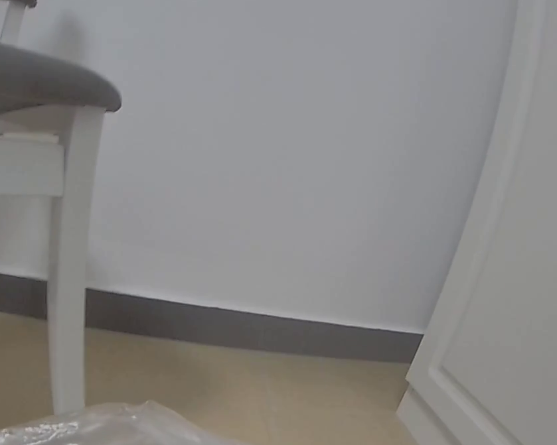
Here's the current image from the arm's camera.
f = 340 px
Camera-wise, the spot at pixel 78,172 or the spot at pixel 452,442, which is closer? -> spot at pixel 78,172
Range to the spot at pixel 92,351, in mm? Digits only. -> 576
Range to the spot at pixel 326,135, in mm? Digits only. -> 682
How far are the spot at pixel 326,135 and the spot at pixel 74,16 from each other, in mm? Digits only. -> 536
What distance is there between the spot at pixel 330,46 and the spot at pixel 107,60, in mm? Digits only. -> 417
Camera-to-spot at pixel 330,46 range, in mm? Digits only. -> 648
I need the actual distance from the spot at pixel 452,442 to the spot at pixel 78,172, not the on-screen one. [mm] Digits only. -> 621
At what distance from the camera does the spot at pixel 74,16 appear, in mm? Digits only. -> 548
